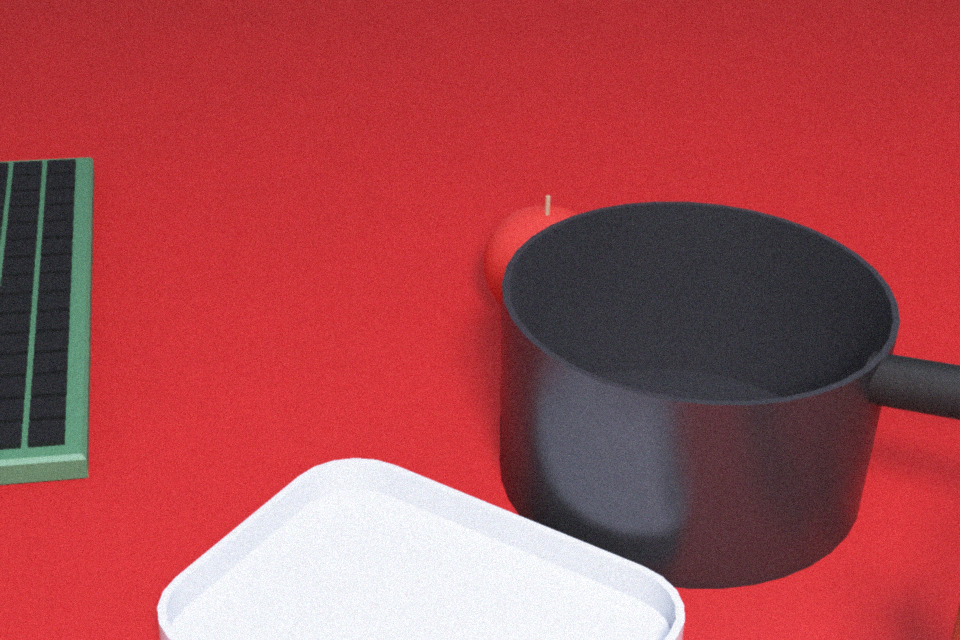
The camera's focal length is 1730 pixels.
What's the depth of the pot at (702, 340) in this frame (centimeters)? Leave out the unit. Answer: 84.8
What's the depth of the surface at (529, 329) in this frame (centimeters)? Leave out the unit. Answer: 79.9
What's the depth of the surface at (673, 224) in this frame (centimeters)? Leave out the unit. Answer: 81.8
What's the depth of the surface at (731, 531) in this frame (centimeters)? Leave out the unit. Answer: 70.6
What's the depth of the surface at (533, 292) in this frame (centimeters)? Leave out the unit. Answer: 79.3
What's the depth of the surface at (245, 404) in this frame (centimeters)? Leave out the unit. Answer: 82.8
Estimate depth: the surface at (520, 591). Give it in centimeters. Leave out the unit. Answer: 71.4
